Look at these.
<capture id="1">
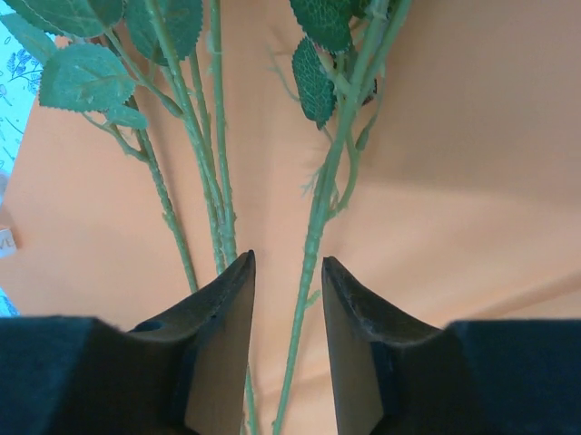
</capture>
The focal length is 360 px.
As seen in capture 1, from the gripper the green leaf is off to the left.
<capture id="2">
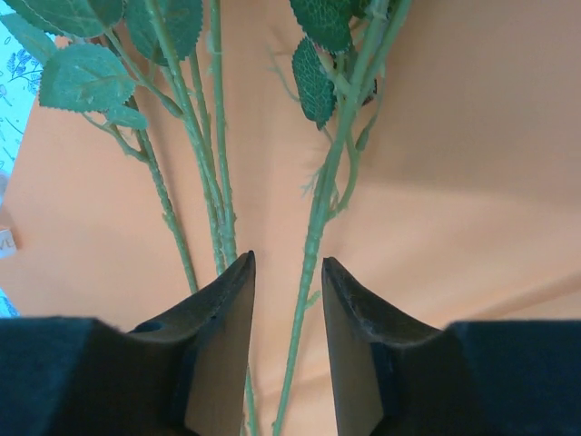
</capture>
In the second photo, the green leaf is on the left.
